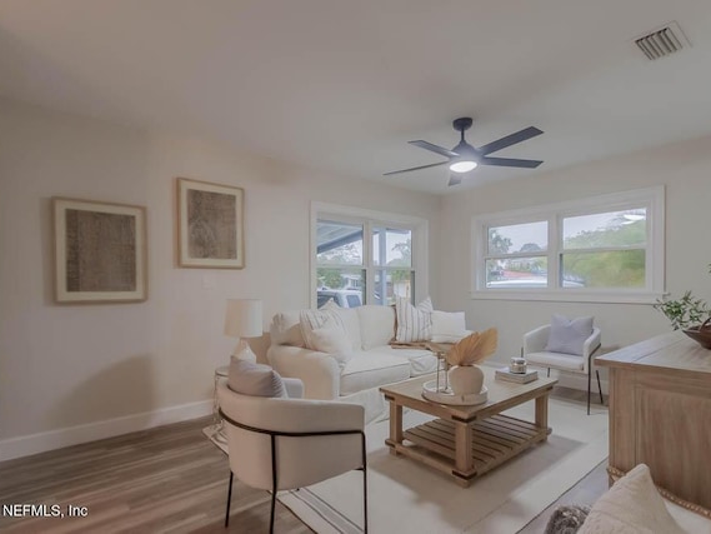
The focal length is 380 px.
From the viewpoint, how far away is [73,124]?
2.87 m

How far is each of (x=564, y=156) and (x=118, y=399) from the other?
185 inches

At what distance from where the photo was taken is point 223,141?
354 cm

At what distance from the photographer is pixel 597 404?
3.65 metres

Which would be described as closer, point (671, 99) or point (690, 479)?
point (690, 479)

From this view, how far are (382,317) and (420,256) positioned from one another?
1.55 m

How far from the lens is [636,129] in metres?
3.29

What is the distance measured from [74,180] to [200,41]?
1.62 meters

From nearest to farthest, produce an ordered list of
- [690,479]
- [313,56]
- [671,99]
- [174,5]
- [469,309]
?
1. [690,479]
2. [174,5]
3. [313,56]
4. [671,99]
5. [469,309]

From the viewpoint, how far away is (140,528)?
6.13 feet

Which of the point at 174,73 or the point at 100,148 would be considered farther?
the point at 100,148

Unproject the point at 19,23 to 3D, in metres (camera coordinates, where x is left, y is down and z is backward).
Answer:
(1.66, -1.20, -1.87)

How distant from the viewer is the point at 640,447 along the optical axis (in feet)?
4.65

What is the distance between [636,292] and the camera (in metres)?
3.93

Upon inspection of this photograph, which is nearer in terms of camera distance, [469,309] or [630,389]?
[630,389]

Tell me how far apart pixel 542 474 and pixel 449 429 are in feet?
2.08

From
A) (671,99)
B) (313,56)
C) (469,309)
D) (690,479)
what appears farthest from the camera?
(469,309)

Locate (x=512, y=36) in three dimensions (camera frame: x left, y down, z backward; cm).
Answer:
(-82, -120, -202)

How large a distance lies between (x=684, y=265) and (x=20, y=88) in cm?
553

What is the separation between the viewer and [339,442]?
178 cm

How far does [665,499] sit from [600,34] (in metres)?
2.11

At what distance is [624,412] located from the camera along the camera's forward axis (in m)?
1.46

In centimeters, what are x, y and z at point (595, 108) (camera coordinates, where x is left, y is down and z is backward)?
(-178, -118, -286)
